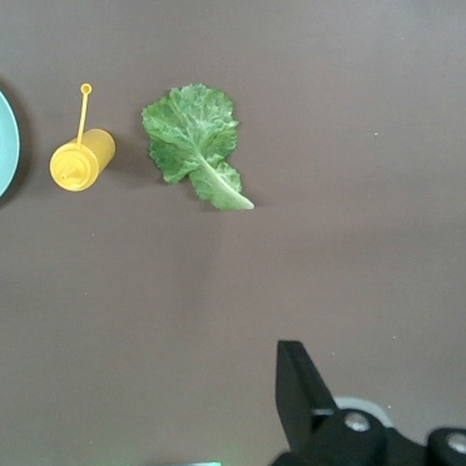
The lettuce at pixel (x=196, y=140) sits 44.0 centimetres from the gripper's fingertips.
